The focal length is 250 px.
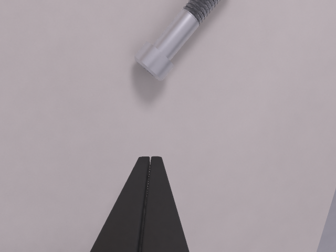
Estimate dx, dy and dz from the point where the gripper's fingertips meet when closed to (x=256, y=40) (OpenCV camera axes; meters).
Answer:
(0.063, -0.069, 0.034)

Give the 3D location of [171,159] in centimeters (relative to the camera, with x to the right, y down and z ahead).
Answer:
(0.2, 2.3, 16.6)

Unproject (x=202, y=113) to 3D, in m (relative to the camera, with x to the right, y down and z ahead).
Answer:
(0.022, -0.008, 0.159)

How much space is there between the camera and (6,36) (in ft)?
0.351

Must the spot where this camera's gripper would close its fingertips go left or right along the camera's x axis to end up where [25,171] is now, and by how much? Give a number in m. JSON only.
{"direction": "left", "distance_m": 0.069}

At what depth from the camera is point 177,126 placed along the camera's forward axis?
157 mm

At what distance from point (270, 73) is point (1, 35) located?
153 mm

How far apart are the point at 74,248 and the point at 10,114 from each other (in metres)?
0.102

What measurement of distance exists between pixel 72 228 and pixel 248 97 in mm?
146

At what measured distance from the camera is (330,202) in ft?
0.875

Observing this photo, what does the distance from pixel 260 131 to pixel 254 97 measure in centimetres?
3.0

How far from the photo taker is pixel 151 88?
140 millimetres

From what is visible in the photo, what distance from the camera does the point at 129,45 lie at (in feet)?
0.415

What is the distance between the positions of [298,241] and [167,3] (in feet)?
0.943

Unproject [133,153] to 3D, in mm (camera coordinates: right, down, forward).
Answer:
(-21, 17, 154)

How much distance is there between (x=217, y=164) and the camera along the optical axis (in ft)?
0.601

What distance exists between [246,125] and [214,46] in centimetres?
6.5

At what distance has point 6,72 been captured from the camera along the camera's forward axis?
0.369 ft

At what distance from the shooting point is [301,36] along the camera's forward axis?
0.533 feet

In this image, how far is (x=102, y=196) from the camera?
0.520 feet
